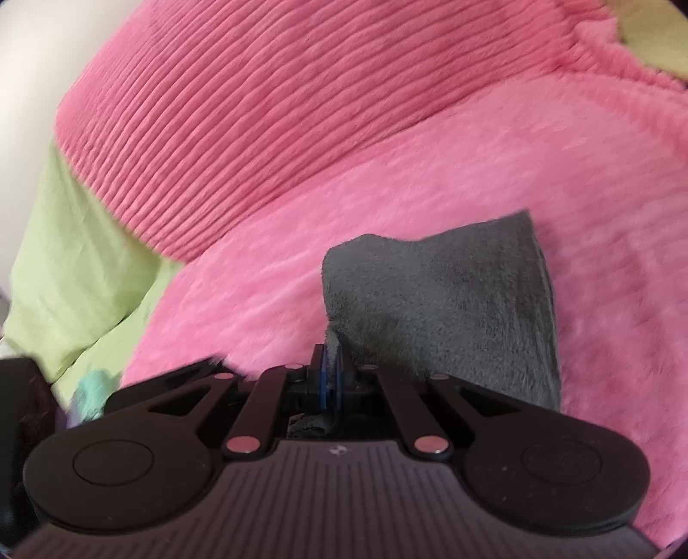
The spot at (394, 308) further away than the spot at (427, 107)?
No.
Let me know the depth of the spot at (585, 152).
Approximately 17 cm.
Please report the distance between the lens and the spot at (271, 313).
Close to 26 cm.
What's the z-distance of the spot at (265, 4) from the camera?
Depth: 27 cm.
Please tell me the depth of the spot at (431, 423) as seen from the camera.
6 cm.
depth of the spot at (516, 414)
It's about 6 cm away.
